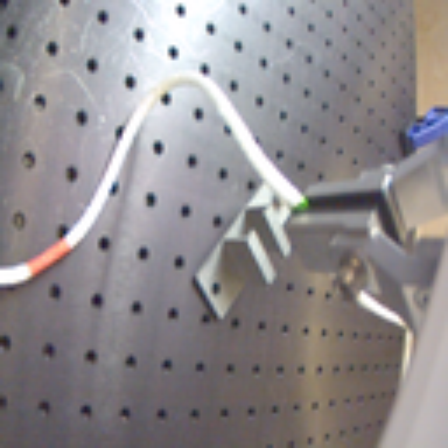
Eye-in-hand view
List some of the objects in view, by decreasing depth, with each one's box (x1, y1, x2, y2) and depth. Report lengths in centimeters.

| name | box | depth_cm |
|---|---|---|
| blue plastic object | [406, 108, 448, 150] | 38.7 |
| gray metal bracket | [196, 186, 290, 318] | 23.6 |

